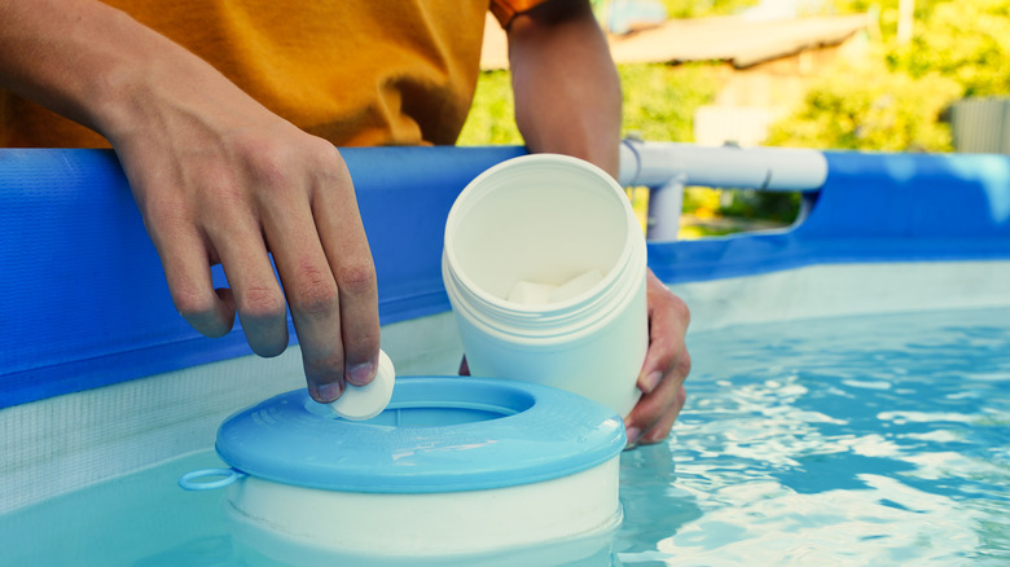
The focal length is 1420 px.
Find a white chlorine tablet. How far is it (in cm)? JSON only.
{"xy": [368, 394], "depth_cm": 60.8}
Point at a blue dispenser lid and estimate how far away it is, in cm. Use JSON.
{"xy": [426, 439], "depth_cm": 59.4}
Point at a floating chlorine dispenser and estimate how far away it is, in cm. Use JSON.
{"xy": [421, 470], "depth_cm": 56.9}
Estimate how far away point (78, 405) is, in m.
0.644
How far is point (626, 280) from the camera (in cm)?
73.2
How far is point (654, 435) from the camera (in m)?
0.789
